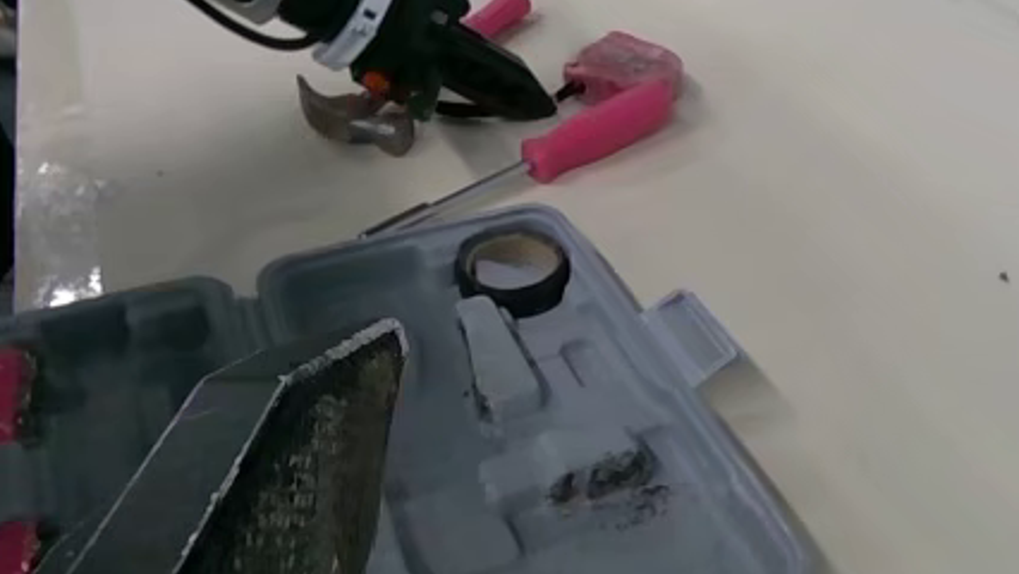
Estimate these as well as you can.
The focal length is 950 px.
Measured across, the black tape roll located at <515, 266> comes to 0.043 m.
